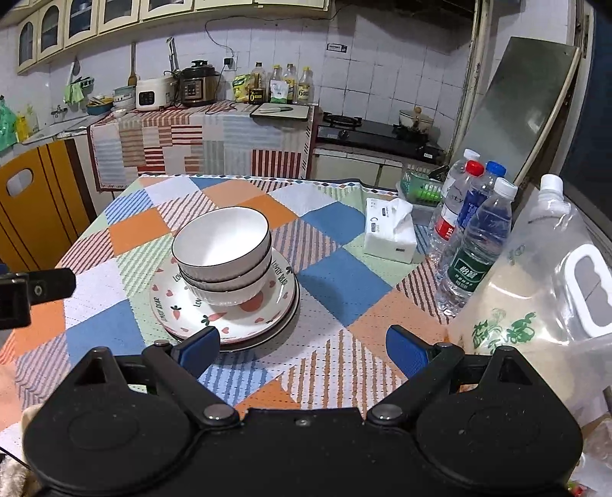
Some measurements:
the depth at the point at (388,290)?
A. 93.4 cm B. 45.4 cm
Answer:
B
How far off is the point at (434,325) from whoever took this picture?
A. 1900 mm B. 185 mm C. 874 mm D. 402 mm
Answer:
D
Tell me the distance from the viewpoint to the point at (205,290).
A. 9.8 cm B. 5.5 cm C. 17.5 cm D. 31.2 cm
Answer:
D
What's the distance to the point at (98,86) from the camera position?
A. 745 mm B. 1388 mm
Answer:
B
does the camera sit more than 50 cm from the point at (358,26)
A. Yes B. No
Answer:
A
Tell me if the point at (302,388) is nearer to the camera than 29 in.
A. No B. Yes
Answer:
B
